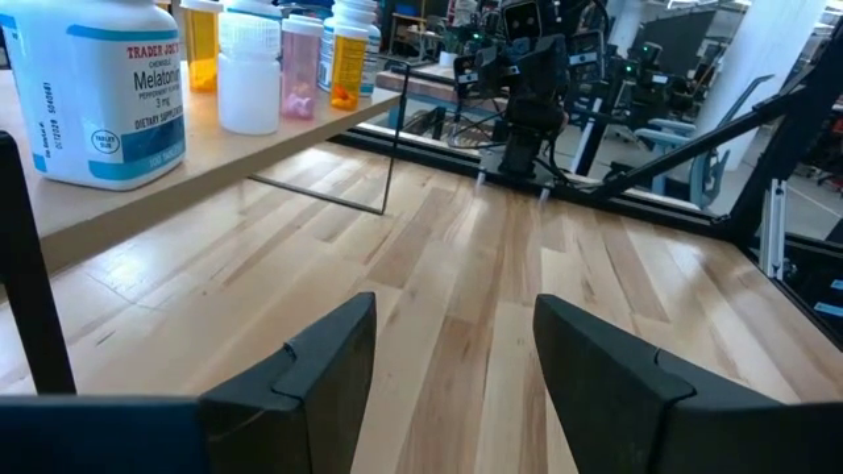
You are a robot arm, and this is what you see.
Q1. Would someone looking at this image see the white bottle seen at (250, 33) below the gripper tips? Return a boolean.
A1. False.

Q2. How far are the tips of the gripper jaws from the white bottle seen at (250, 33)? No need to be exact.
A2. 0.20 m.

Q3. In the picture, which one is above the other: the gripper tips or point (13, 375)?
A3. The gripper tips.

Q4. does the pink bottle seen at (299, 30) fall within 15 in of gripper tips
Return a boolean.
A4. True

